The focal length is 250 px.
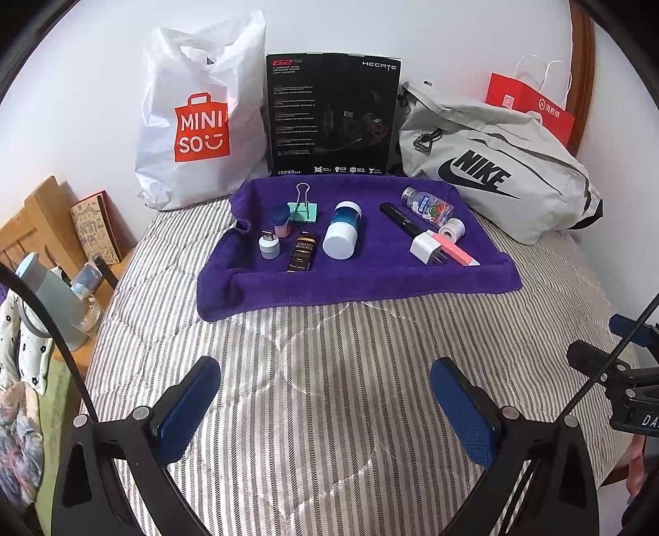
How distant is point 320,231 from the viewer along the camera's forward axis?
32.7 cm

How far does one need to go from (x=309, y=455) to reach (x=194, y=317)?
0.600 ft

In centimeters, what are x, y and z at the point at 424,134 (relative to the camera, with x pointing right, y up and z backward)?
(17.2, 26.5, -35.9)

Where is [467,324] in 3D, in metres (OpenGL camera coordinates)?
(0.156, -0.042, -0.244)

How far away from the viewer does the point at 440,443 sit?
168mm

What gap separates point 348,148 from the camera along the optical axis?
39.1 cm

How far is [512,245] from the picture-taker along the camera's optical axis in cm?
33.7

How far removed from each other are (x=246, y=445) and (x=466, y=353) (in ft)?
0.73

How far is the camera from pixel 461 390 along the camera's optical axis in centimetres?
8.0

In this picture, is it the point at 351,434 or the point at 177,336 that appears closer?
the point at 351,434

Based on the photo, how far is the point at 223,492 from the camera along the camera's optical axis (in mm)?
140

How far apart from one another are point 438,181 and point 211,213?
380mm

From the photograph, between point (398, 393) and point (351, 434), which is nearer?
point (351, 434)

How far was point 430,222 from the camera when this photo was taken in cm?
34.0

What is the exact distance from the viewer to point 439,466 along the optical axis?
0.507ft

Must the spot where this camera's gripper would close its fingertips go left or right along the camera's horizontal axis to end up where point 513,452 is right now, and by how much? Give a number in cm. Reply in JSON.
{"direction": "right", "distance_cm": 5.5}

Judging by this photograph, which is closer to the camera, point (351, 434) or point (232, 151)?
point (351, 434)

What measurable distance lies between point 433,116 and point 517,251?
0.26 m

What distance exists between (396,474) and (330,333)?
145mm

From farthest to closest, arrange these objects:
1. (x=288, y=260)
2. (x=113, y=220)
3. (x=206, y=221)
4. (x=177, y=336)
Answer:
(x=113, y=220) → (x=206, y=221) → (x=288, y=260) → (x=177, y=336)

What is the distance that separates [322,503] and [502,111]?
1.825 ft

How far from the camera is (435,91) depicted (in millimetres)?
302

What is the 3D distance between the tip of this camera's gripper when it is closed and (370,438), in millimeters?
105

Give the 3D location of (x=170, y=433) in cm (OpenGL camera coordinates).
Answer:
(-5.0, -4.8, -6.0)

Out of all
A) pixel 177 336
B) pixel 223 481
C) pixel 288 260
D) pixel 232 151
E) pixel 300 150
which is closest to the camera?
pixel 223 481

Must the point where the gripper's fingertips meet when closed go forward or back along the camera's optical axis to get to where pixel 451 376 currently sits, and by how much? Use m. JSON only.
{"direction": "back", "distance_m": 0.041}

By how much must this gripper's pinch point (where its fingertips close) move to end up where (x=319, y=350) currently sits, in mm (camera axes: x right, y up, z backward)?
(-5, -25, -98)
